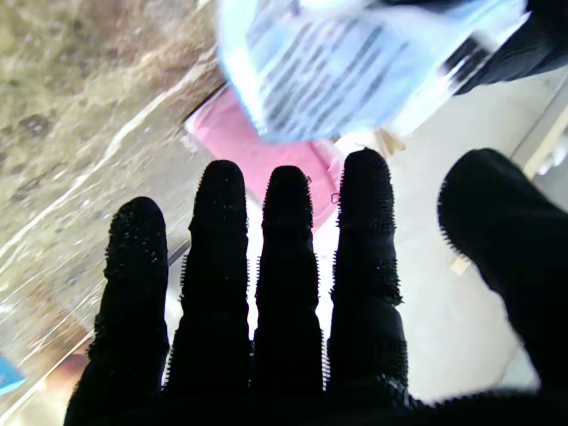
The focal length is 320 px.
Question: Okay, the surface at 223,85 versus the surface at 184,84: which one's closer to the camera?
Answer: surface at 184,84

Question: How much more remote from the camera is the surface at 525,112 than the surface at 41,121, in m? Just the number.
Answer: 0.690

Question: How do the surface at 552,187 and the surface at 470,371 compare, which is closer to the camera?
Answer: surface at 470,371

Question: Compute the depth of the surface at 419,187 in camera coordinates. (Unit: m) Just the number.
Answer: 0.723

